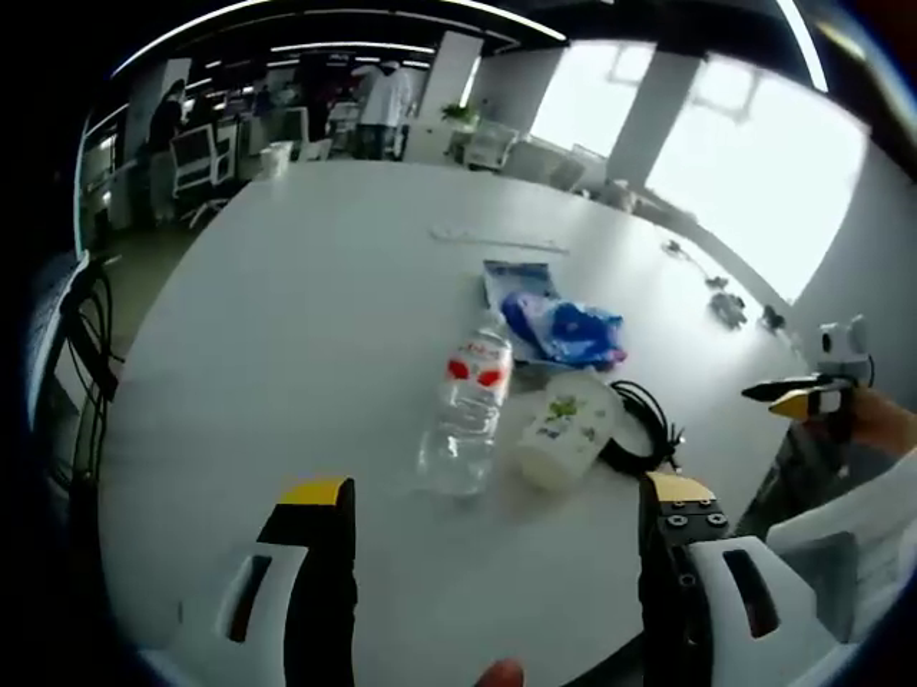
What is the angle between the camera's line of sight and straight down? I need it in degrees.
47
